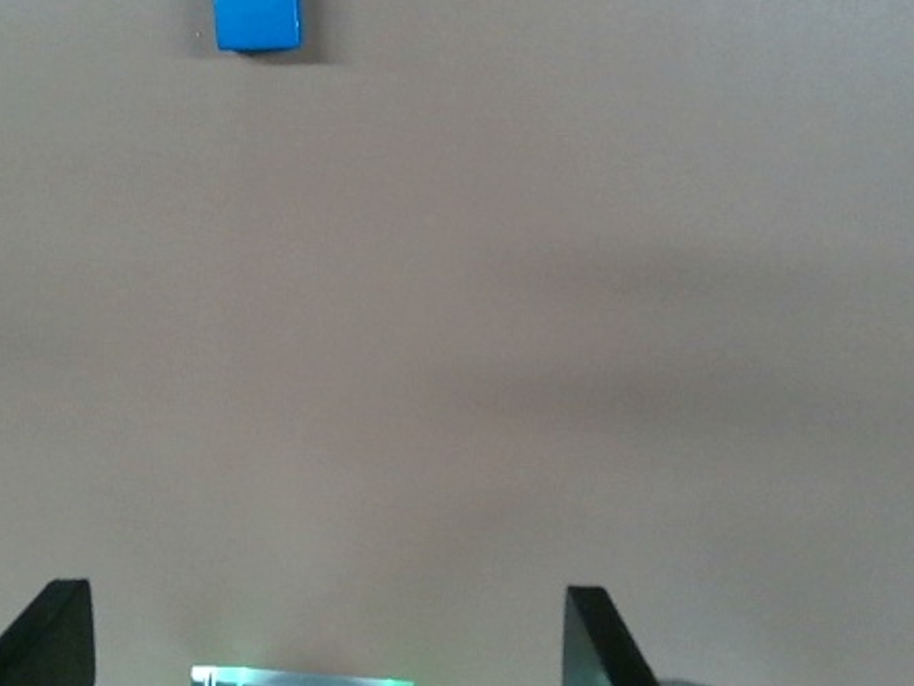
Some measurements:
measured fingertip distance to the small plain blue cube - 39.1 cm
